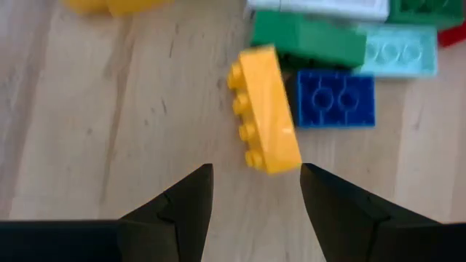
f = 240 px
Question: Suppose a haze effect is added that grows stronger toward the bottom of the picture; which of the blue plastic brick at (336,101) or the hollow green plastic brick at (439,13) looks hazier?
Answer: The blue plastic brick

Question: A tight bounding box around the blue plastic brick at (336,101) must grow to also include the yellow plastic brick at (261,106). Which side edge has to be pushed outward, the left or right one?
Answer: Left

Question: If the hollow green plastic brick at (439,13) drifted to the left in the image and the blue plastic brick at (336,101) didn't move, would the two get closer horizontally?
Answer: Yes

Question: If you pan a magnifier downward starting at the photo's top edge, which of the yellow plastic brick at (261,106) or the hollow green plastic brick at (439,13) does it pass over first?
Answer: The hollow green plastic brick

Question: From the camera's viewpoint, would 'go left of the hollow green plastic brick at (439,13)' be a good hint for finding the yellow plastic brick at (261,106)?
Answer: Yes

